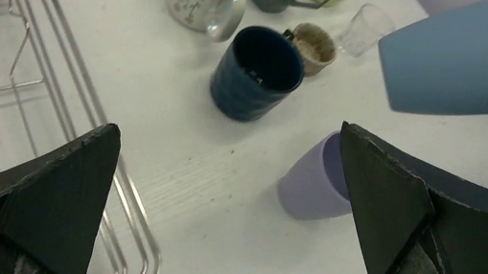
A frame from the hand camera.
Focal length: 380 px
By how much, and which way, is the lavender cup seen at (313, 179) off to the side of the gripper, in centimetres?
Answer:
Close to 7.2 centimetres to the right.
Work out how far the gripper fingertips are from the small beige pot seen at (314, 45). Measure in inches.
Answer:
Around 17.3 inches, I'd say.
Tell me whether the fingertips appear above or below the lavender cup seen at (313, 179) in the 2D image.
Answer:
In the 2D image, the fingertips are above the lavender cup seen at (313, 179).
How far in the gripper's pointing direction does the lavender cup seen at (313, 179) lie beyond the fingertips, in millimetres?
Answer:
I'd say 89 millimetres.
